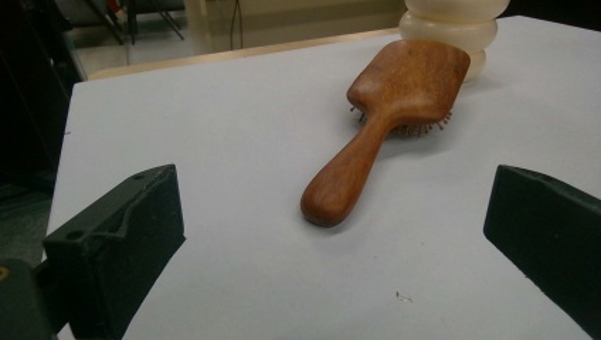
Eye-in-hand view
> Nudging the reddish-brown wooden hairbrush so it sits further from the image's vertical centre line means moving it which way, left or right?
right
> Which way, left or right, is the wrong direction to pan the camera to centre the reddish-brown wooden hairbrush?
left
